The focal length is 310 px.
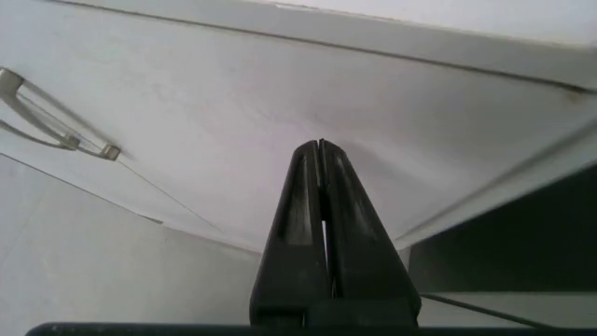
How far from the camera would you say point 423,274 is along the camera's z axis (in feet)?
2.436

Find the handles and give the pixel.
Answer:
[42, 117]

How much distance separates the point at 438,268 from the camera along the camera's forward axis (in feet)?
2.166
